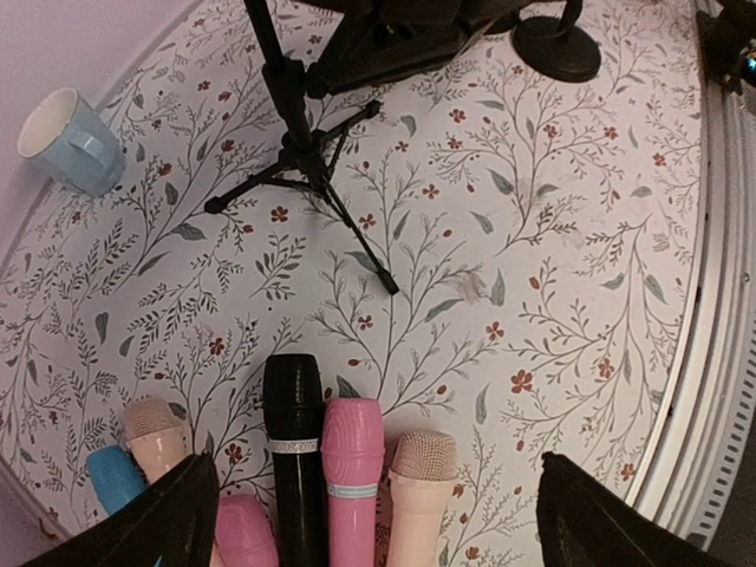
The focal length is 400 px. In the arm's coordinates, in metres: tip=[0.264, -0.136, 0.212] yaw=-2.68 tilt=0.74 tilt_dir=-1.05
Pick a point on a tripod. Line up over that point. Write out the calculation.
Tripod: pixel (289, 70)
Where the gripper would land: (389, 425)
Offset right in the image ≈ -0.050 m
Offset up in the image ≈ 0.189 m
Image right, in the arm's axes = (cos(yaw), sin(yaw)) = (cos(-2.68), sin(-2.68)) = (-0.895, -0.445)
Image up, in the arm's axes = (-sin(yaw), cos(yaw)) = (0.445, -0.895)
Move = offset right × image right + offset up × image up = -0.050 × (-0.895, -0.445) + 0.189 × (0.445, -0.895) = (0.129, -0.147) m
Goal = tip + move = (0.264, -0.136) + (0.129, -0.147) = (0.393, -0.283) m
Length of the move = √(0.129² + (-0.147)²) = 0.196 m
Lined up before moving (within 0.02 m)? 0.196 ≥ 0.02, so no
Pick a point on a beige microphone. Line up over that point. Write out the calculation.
Beige microphone: pixel (423, 469)
Where the gripper would land: (389, 425)
Offset right in the image ≈ 0.022 m
Offset up in the image ≈ -0.027 m
Image right, in the arm's axes = (cos(yaw), sin(yaw)) = (cos(-2.68), sin(-2.68)) = (-0.895, -0.445)
Image up, in the arm's axes = (-sin(yaw), cos(yaw)) = (0.445, -0.895)
Move = offset right × image right + offset up × image up = 0.022 × (-0.895, -0.445) + (-0.027) × (0.445, -0.895) = (-0.032, 0.014) m
Goal = tip + move = (0.264, -0.136) + (-0.032, 0.014) = (0.232, -0.122) m
Length of the move = √((-0.032)² + 0.014²) = 0.035 m
Lined up before moving (within 0.02 m)? 0.035 ≥ 0.02, so no
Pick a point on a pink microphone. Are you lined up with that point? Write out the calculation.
Pink microphone: pixel (352, 448)
Where the gripper would land: (389, 425)
Offset right in the image ≈ -0.024 m
Offset up in the image ≈ -0.013 m
Image right, in the arm's axes = (cos(yaw), sin(yaw)) = (cos(-2.68), sin(-2.68)) = (-0.895, -0.445)
Image up, in the arm's axes = (-sin(yaw), cos(yaw)) = (0.445, -0.895)
Move = offset right × image right + offset up × image up = -0.024 × (-0.895, -0.445) + (-0.013) × (0.445, -0.895) = (0.016, 0.022) m
Goal = tip + move = (0.264, -0.136) + (0.016, 0.022) = (0.280, -0.114) m
Length of the move = √(0.016² + 0.022²) = 0.027 m
Lined up (within 0.02 m)? 0.027 ≥ 0.02, so no
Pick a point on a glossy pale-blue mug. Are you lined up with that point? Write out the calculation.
Glossy pale-blue mug: pixel (66, 141)
Where the gripper would land: (389, 425)
Offset right in the image ≈ -0.285 m
Offset up in the image ≈ 0.221 m
Image right, in the arm's axes = (cos(yaw), sin(yaw)) = (cos(-2.68), sin(-2.68)) = (-0.895, -0.445)
Image up, in the arm's axes = (-sin(yaw), cos(yaw)) = (0.445, -0.895)
Move = offset right × image right + offset up × image up = -0.285 × (-0.895, -0.445) + 0.221 × (0.445, -0.895) = (0.353, -0.071) m
Goal = tip + move = (0.264, -0.136) + (0.353, -0.071) = (0.617, -0.207) m
Length of the move = √(0.353² + (-0.071)²) = 0.360 m
Lined up (within 0.02 m)? 0.360 ≥ 0.02, so no
